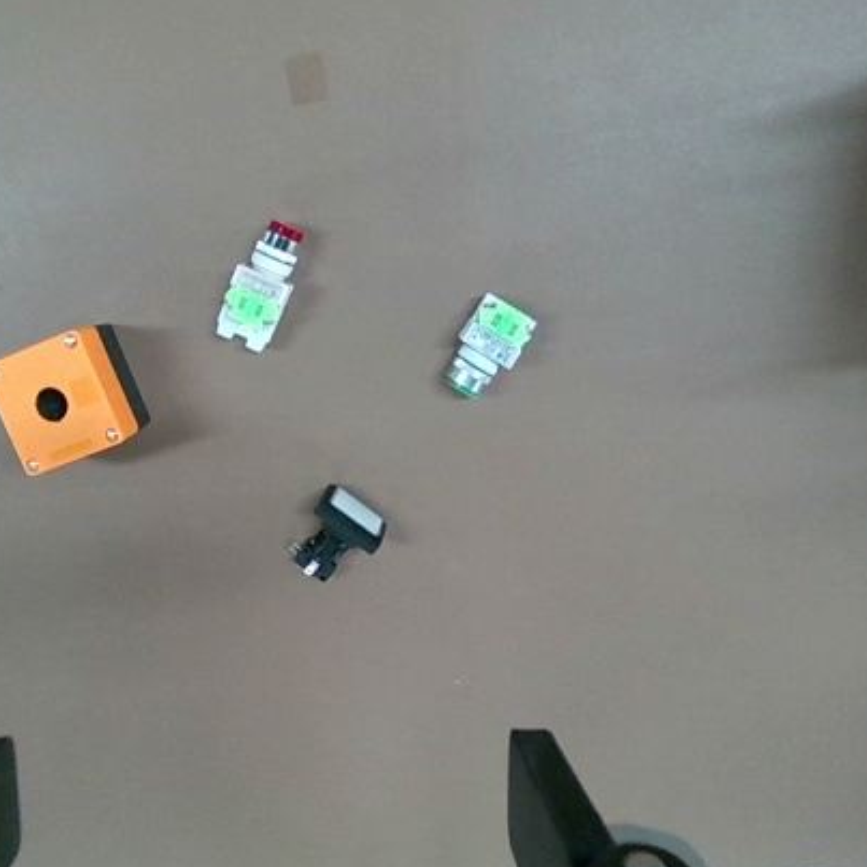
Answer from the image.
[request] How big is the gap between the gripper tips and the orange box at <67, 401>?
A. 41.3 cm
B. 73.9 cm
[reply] A.
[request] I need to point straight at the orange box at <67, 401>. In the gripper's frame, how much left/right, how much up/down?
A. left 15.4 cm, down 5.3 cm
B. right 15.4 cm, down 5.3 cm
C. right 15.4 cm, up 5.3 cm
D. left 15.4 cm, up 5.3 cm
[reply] D.
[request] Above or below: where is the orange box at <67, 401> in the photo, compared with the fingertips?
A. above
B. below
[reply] A.
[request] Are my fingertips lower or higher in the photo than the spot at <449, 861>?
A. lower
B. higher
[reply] B.
